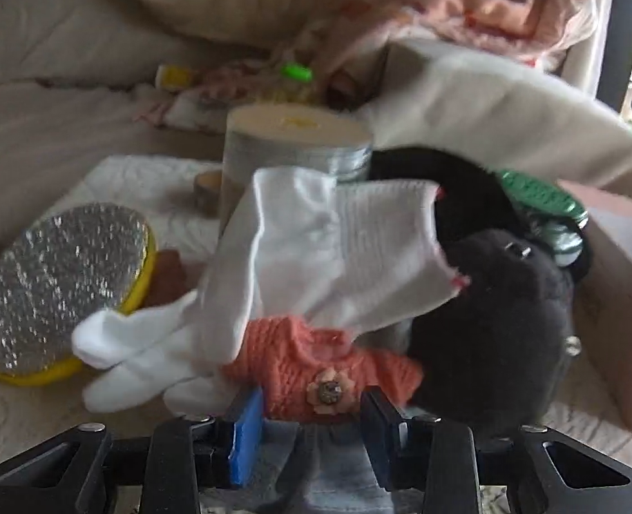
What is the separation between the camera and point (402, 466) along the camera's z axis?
9.6 cm

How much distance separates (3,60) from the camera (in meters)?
0.872

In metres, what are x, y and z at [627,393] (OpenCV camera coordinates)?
(0.181, 0.077, 0.229)

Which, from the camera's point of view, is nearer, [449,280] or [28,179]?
[449,280]

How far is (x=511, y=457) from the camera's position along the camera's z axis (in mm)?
84

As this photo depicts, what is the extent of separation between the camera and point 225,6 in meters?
0.821

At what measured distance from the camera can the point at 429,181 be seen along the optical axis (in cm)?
22.6

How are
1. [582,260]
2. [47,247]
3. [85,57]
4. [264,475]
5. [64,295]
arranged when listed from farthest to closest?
[85,57], [582,260], [47,247], [64,295], [264,475]

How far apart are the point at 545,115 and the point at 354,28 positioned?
302 mm

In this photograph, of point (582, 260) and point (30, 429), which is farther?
point (582, 260)

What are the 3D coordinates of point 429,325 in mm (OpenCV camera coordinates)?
(47, 28, 195)

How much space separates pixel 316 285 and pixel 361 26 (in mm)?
491

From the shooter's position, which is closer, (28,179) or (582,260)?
(582,260)

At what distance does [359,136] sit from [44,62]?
0.969 m

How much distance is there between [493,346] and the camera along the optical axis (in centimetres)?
17.3

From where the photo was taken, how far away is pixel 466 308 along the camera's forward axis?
18.1cm

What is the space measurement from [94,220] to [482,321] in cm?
19.3

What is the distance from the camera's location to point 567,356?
0.175m

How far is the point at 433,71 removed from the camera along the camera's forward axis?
36.9cm

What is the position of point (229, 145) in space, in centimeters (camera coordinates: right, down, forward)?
(-4.1, -5.3, 22.3)

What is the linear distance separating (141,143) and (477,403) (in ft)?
1.916

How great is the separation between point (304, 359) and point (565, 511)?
11.4 cm

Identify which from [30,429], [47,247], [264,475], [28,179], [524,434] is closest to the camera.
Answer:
[524,434]
